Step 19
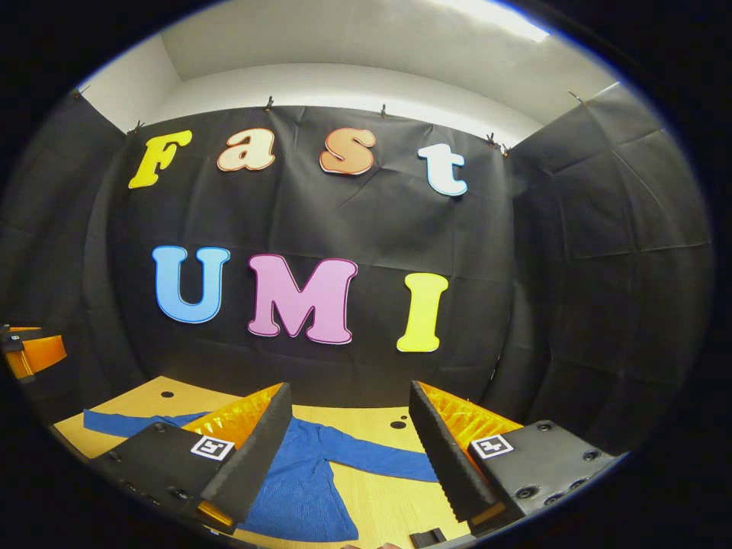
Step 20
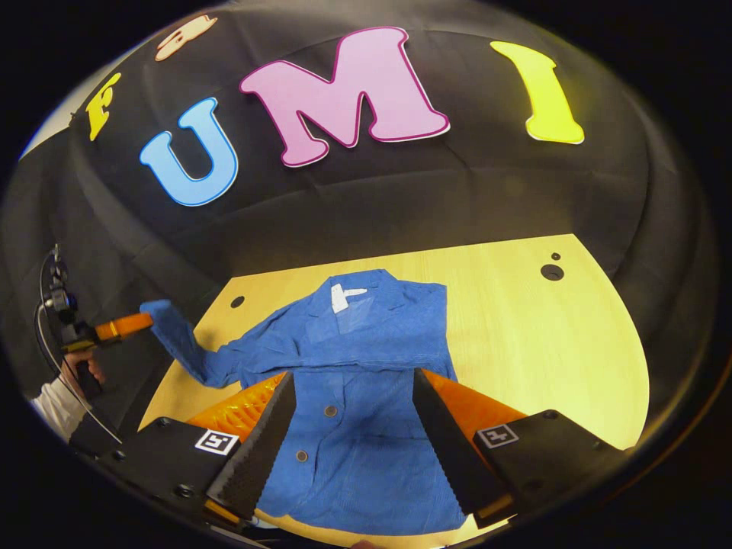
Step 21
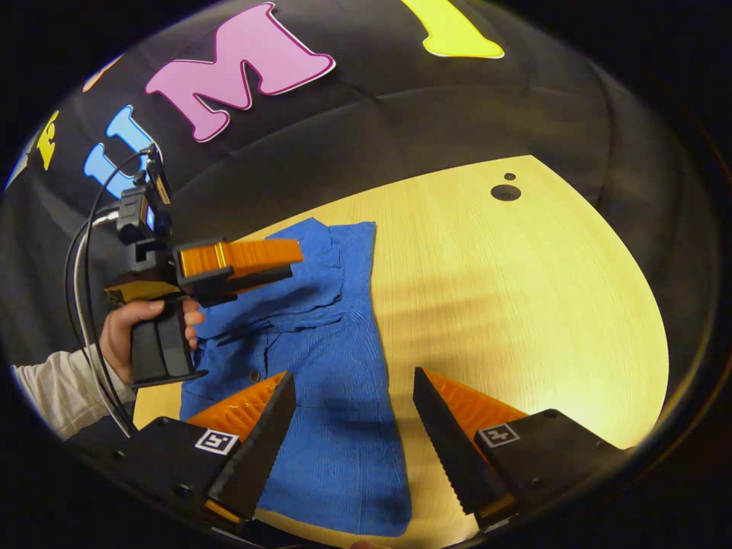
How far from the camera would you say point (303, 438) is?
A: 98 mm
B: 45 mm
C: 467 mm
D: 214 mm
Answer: D
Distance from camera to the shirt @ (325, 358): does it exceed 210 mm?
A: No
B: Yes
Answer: B
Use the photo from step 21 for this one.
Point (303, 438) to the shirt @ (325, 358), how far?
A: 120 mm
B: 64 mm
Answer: A
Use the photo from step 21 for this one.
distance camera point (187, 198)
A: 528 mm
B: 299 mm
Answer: A
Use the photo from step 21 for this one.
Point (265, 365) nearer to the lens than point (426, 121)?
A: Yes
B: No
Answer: A
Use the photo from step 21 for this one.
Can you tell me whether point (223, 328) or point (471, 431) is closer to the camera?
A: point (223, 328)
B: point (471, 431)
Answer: B
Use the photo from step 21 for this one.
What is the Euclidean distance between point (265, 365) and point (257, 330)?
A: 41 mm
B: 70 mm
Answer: B
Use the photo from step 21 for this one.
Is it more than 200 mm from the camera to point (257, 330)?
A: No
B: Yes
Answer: B
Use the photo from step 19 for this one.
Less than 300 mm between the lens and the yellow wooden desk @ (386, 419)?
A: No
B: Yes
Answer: A
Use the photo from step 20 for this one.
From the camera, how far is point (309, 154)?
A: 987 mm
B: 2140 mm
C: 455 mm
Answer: C
